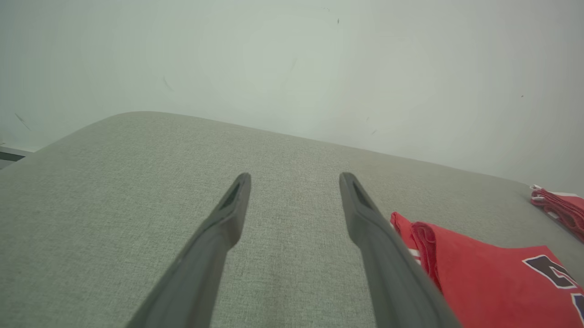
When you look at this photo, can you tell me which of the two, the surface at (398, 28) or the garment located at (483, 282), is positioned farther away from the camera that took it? the surface at (398, 28)
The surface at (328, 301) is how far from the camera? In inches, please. 7 in
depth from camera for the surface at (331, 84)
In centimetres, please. 56 cm
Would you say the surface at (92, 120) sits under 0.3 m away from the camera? no
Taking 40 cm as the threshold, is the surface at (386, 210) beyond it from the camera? no
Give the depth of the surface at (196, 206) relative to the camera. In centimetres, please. 23 cm
